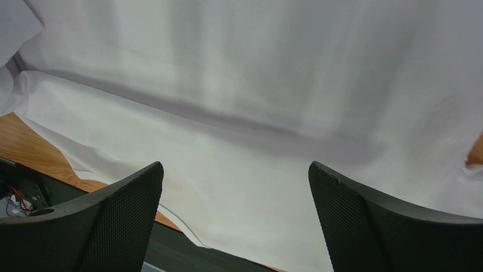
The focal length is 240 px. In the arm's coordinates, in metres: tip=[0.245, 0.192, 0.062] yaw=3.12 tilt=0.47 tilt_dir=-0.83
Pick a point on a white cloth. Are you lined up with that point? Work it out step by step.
White cloth: pixel (284, 83)
Going straight down, the gripper lands at: (260, 124)
Error right in the picture ≈ 0.016 m
Error up in the picture ≈ 0.035 m
Picture right, in the arm's axes = (cos(yaw), sin(yaw)) = (cos(3.12), sin(3.12)) = (-1.000, 0.022)
Picture up, in the arm's axes = (-sin(yaw), cos(yaw)) = (-0.022, -1.000)
Move = error right * picture right + error up * picture up = 0.016 * (-1.000, 0.022) + 0.035 * (-0.022, -1.000) = (-0.017, -0.035) m
New position = tip + move = (0.245, 0.192) + (-0.017, -0.035) = (0.228, 0.157) m
Length of the move = sqrt((-0.017)^2 + (-0.035)^2) = 0.039 m
Lined up (within 0.02 m)? 0.039 >= 0.02, so no
